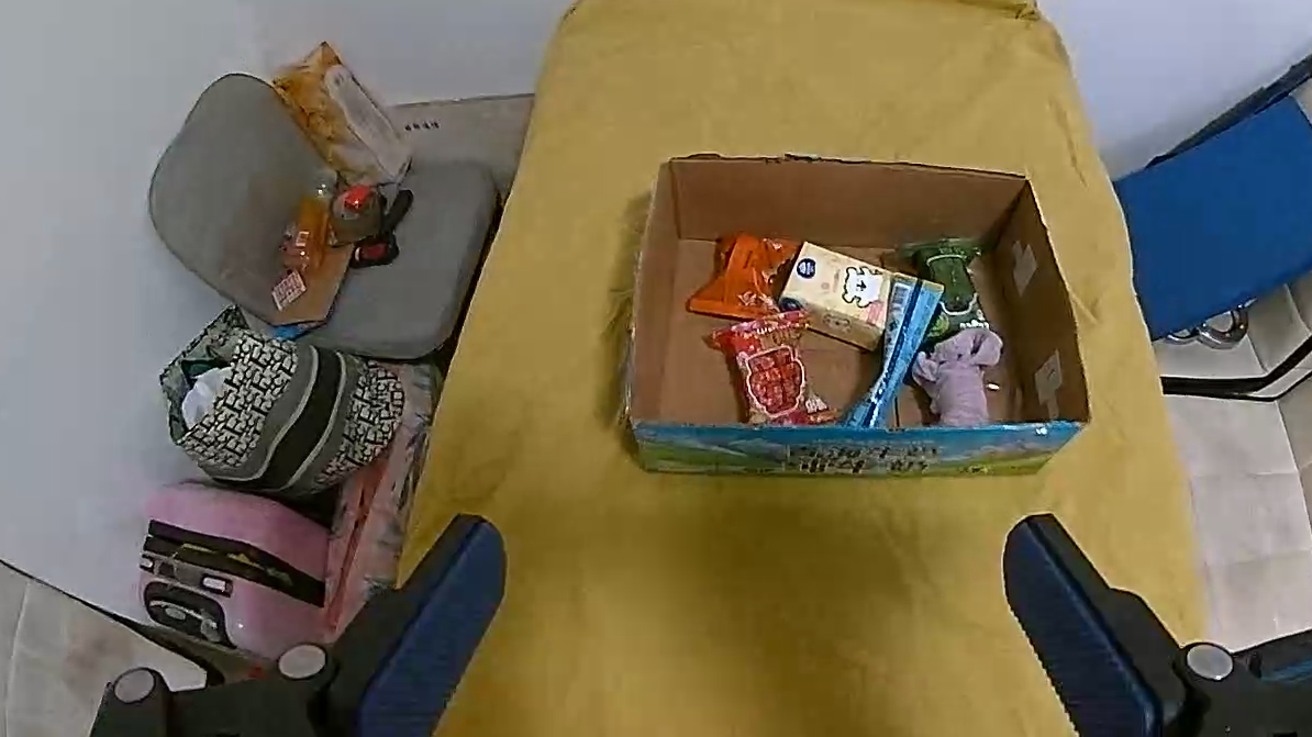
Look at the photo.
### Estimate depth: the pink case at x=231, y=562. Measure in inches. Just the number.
26.7

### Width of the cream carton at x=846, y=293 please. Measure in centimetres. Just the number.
9.2

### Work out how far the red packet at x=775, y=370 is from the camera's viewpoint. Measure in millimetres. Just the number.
549

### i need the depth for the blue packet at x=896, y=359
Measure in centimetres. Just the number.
54.5

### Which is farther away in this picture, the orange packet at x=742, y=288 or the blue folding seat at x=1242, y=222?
blue folding seat

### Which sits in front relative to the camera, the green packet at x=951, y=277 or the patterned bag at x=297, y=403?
green packet

